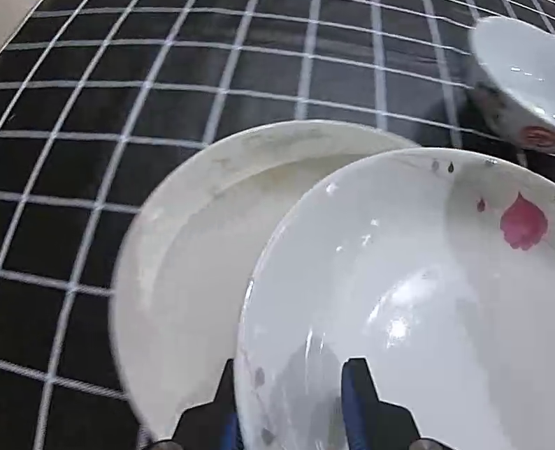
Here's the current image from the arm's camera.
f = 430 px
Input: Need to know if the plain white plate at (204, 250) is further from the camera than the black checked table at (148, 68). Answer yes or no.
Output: No.
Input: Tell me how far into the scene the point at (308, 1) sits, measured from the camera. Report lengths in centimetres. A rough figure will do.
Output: 32
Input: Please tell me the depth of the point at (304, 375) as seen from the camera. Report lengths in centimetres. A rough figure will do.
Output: 12
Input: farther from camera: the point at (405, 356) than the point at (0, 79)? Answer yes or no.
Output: No.
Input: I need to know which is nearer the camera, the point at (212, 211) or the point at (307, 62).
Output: point at (212, 211)
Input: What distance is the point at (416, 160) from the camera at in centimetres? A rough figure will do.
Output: 15
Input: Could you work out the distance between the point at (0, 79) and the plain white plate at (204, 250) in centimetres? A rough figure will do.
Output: 23
